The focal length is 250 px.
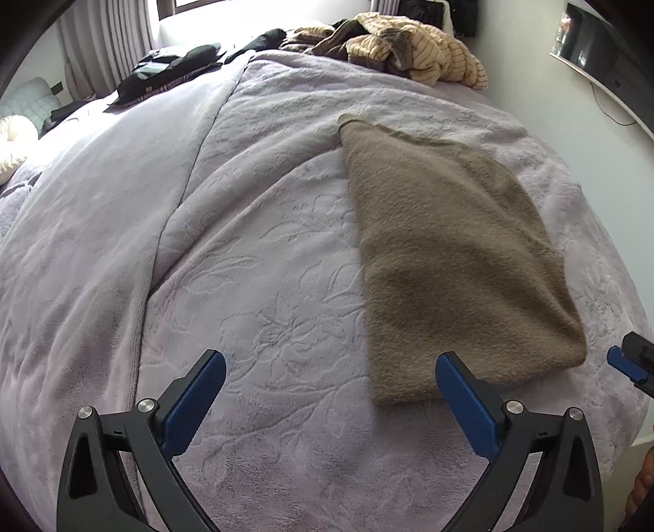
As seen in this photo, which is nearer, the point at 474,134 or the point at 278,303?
the point at 278,303

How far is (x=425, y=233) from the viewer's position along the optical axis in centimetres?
16.9

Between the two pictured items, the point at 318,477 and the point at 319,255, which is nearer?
the point at 318,477

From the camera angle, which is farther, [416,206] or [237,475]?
[416,206]

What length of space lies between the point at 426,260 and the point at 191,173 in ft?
0.92

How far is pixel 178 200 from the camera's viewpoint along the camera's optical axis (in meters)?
0.23

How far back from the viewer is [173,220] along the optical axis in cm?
21.0

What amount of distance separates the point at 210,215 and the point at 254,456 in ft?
0.67

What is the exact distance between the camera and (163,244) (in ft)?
0.64

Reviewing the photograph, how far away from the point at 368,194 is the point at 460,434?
0.639 ft

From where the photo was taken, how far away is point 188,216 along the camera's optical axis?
211 millimetres

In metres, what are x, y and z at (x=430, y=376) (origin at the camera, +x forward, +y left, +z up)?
(0.134, -0.061, -0.058)

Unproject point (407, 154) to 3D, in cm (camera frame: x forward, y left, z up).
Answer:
(21.4, -7.6, 11.9)

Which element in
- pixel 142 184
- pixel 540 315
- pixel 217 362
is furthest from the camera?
pixel 142 184

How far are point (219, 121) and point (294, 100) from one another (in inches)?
4.79

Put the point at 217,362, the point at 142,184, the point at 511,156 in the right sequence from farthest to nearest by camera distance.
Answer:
the point at 511,156 > the point at 142,184 > the point at 217,362

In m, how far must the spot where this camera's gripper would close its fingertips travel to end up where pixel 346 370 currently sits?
0.04

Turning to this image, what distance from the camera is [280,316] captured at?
175 millimetres

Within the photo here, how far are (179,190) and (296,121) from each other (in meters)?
0.18

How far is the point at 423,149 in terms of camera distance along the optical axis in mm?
255

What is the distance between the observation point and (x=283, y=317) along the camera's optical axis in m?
0.17

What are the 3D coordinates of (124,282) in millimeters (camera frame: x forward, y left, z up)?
(171, 181, -4)

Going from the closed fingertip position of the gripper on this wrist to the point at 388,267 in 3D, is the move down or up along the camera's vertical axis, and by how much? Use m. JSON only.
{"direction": "up", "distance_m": 0.042}

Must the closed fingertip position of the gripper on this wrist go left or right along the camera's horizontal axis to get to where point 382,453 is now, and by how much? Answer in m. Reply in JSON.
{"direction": "right", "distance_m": 0.034}

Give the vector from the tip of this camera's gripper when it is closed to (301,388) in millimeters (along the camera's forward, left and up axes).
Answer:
(19, 17, -35)

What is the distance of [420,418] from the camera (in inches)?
5.48

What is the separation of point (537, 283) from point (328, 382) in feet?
0.60
